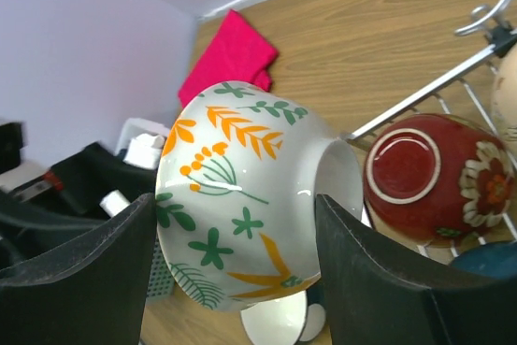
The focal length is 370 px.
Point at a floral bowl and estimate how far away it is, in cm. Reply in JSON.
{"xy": [248, 159], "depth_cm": 14.4}
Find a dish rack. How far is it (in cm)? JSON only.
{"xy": [495, 30], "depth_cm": 28.3}
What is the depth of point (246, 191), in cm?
14.2
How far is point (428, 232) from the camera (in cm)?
28.0
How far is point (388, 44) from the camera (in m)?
0.446
